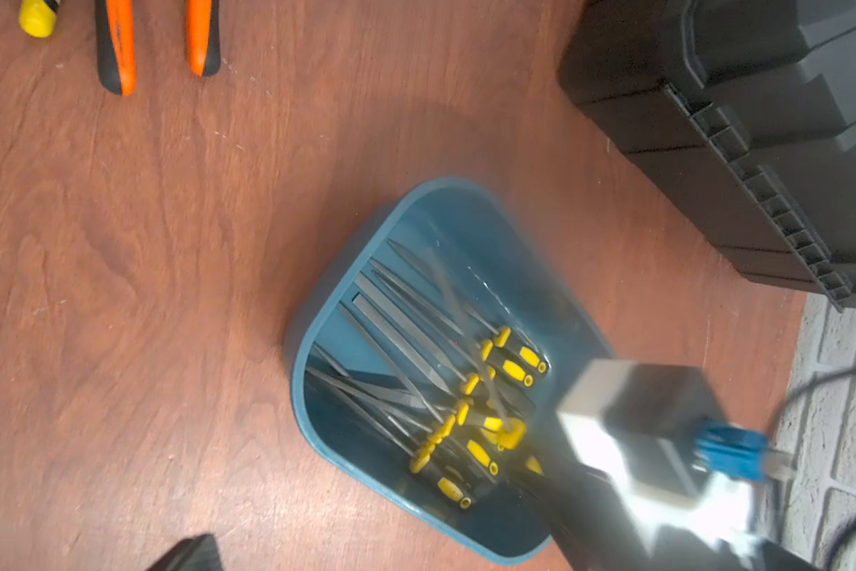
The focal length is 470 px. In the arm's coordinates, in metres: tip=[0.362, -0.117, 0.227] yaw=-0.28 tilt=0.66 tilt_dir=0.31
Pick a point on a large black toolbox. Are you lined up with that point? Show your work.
Large black toolbox: pixel (725, 69)
Where the gripper would land if lowered vertically: (241, 332)
Offset right in the image ≈ 0.259 m
Offset up in the image ≈ 0.144 m
Image right, in the arm's axes = (cos(yaw), sin(yaw)) = (cos(-0.28), sin(-0.28)) = (0.961, -0.276)
Image up, in the arm's axes = (-sin(yaw), cos(yaw)) = (0.276, 0.961)
Move = offset right × image right + offset up × image up = 0.259 × (0.961, -0.276) + 0.144 × (0.276, 0.961) = (0.289, 0.067) m
Goal = tip + move = (0.362, -0.117) + (0.289, 0.067) = (0.651, -0.050) m
Length of the move = √(0.289² + 0.067²) = 0.297 m
Lined up (within 0.02 m)? 0.297 ≥ 0.02, so no
